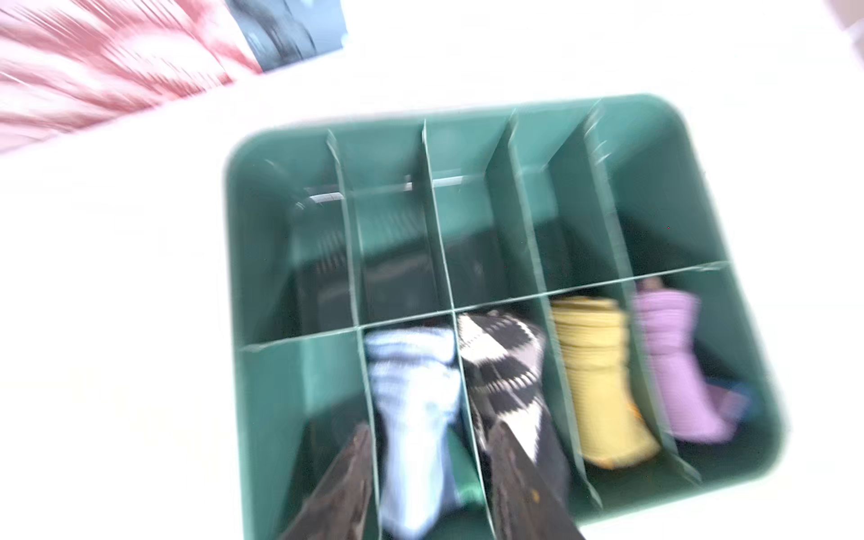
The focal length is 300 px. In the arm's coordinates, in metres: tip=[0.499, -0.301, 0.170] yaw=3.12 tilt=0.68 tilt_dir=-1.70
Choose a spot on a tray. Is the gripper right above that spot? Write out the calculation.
Tray: pixel (261, 234)
Spot straight below the gripper: (414, 391)
Error right in the image ≈ -0.103 m
Error up in the image ≈ 0.092 m
Image right, in the arm's axes = (cos(yaw), sin(yaw)) = (cos(3.12), sin(3.12)) = (-1.000, 0.022)
Image up, in the arm's axes = (-sin(yaw), cos(yaw)) = (-0.022, -1.000)
Move = error right · image right + error up · image up = -0.103 · (-1.000, 0.022) + 0.092 · (-0.022, -1.000) = (0.101, -0.094) m
New position = tip + move = (0.499, -0.301) + (0.101, -0.094) = (0.600, -0.395) m
Distance to move = √(0.101² + (-0.094)²) = 0.138 m
Lined up (within 0.02 m)? 0.138 ≥ 0.02, so no
